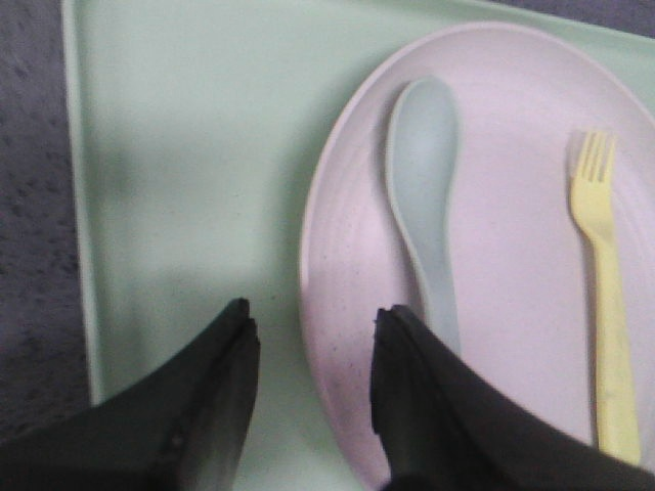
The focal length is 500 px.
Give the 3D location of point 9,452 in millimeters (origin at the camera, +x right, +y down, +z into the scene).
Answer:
(-38, 28, 61)

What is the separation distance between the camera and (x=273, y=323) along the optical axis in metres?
0.176

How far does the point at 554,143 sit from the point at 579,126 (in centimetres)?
1.6

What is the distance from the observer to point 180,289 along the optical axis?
0.166m

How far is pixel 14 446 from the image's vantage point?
0.062 metres

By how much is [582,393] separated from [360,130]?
0.158m

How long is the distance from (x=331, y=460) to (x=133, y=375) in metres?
0.074

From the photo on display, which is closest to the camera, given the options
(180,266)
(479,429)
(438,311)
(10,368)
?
(479,429)

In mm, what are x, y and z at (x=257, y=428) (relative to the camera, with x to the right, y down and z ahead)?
(-24, 68, 167)

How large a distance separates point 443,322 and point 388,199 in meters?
0.051

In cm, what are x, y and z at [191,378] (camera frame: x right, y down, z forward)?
(-2.2, 2.5, 8.1)

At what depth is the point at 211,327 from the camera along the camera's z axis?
0.102m

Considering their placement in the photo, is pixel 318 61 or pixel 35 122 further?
pixel 318 61

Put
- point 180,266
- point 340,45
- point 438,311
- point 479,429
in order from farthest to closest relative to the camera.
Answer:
1. point 340,45
2. point 438,311
3. point 180,266
4. point 479,429

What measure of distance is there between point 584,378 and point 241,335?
193 millimetres

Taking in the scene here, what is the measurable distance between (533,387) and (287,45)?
176 mm

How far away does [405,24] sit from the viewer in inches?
8.96

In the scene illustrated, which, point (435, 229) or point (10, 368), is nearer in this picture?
point (10, 368)

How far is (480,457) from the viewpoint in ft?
0.218

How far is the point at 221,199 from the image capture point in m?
0.177

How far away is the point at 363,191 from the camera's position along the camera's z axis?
0.191 metres

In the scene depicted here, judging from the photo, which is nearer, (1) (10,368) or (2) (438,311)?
(1) (10,368)

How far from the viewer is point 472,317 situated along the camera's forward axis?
210mm
